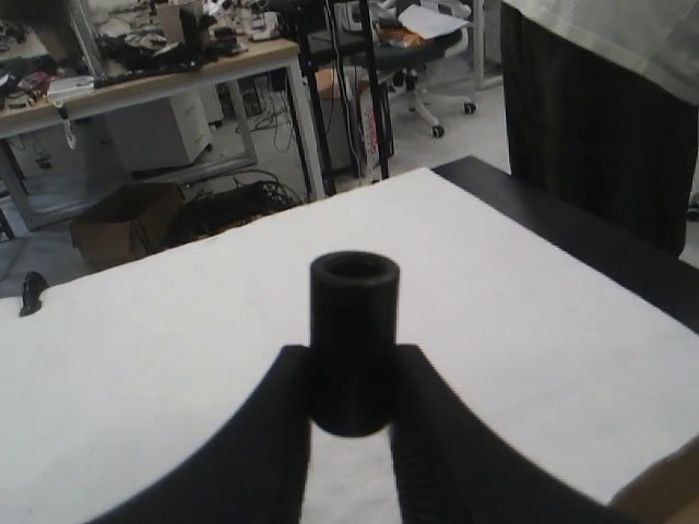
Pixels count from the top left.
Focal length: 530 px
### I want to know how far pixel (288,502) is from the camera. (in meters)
0.09 m.

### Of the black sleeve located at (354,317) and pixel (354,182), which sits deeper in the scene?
Pixel (354,182).

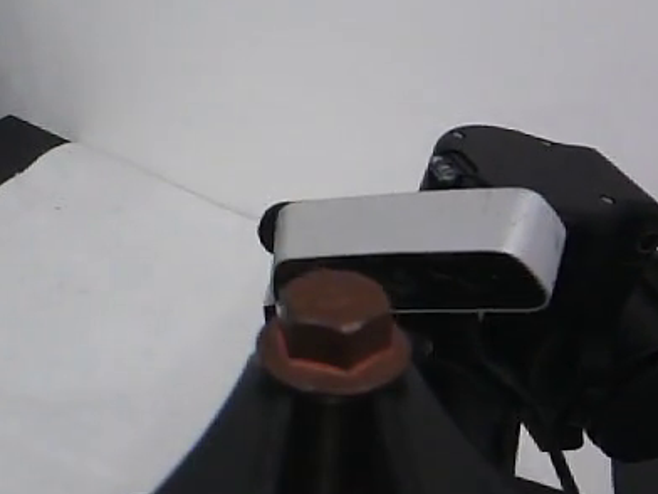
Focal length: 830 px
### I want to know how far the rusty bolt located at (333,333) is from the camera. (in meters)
0.10 m.

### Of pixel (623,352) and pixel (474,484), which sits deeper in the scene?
Pixel (623,352).

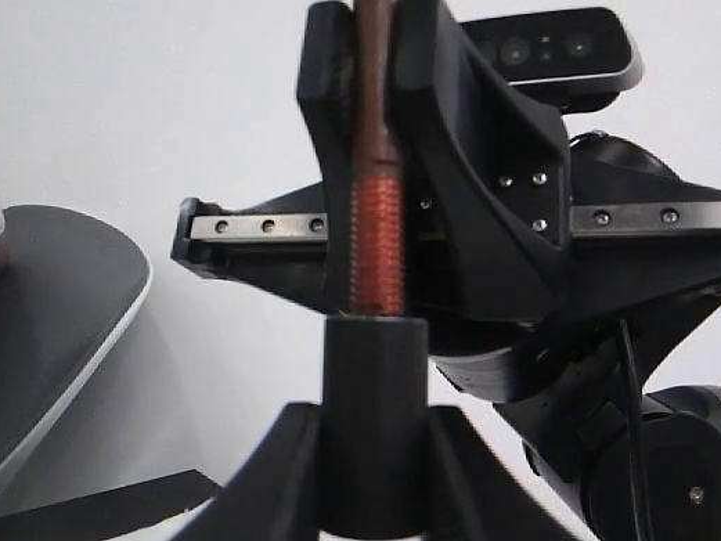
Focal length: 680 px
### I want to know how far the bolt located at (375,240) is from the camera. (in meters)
0.11 m.

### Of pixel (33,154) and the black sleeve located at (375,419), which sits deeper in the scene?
Pixel (33,154).

